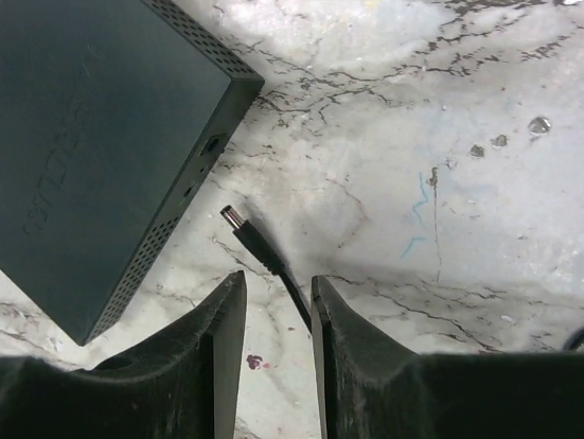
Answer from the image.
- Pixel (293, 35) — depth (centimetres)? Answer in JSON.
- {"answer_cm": 14.9}
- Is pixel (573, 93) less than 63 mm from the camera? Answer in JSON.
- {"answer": false}
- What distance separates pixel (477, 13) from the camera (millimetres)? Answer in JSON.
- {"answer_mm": 127}
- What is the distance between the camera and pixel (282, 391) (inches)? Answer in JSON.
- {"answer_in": 7.9}
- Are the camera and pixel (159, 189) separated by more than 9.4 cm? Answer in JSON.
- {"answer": true}
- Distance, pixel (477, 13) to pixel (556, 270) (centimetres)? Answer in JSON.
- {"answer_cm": 8.8}
